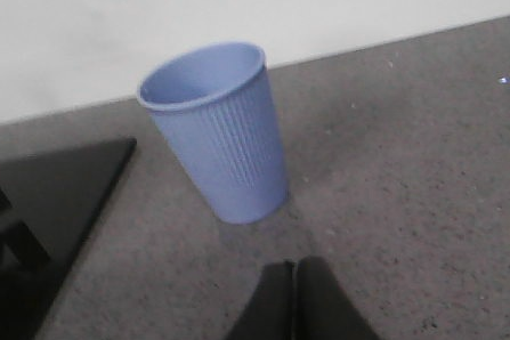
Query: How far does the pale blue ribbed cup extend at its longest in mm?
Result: 120 mm
